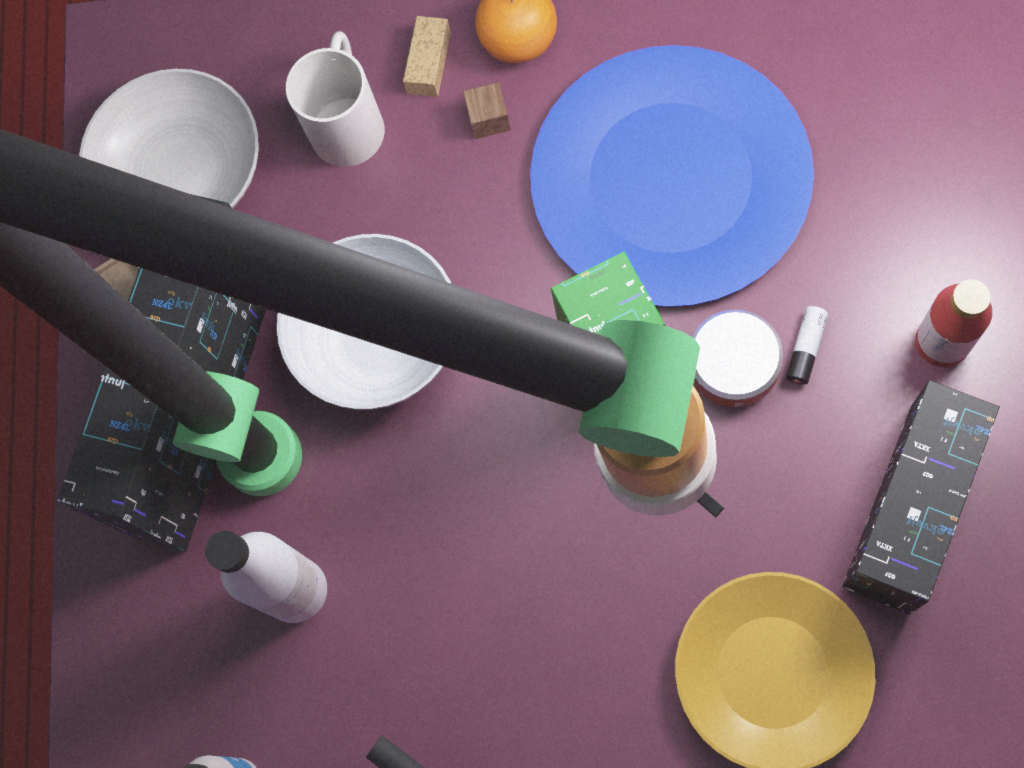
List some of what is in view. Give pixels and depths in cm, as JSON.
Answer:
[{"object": "plate", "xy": [673, 172], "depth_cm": 140.9}, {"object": "can", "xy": [737, 358], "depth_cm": 132.2}]

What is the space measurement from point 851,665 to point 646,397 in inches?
22.55

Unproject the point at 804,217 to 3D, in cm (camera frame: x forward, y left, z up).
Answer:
(137.3, -27.4, 15.6)

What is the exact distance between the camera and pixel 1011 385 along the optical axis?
4.356 ft

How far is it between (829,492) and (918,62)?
436 millimetres

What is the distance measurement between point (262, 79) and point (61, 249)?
0.659 metres

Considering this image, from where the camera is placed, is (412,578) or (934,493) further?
(412,578)

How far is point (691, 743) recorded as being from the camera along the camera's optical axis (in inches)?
49.98

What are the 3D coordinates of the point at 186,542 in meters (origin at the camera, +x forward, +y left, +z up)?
(1.350, 0.300, -0.146)

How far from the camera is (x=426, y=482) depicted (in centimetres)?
135.3

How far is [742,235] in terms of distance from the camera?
138.1cm

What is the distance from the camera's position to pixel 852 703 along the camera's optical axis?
125.0cm

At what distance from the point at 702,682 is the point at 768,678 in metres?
0.058

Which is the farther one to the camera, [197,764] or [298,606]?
[298,606]

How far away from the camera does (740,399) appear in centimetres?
131.6

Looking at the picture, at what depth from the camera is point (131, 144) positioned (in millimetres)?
1464

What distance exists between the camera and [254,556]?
114.5 cm

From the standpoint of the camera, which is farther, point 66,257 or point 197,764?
point 197,764
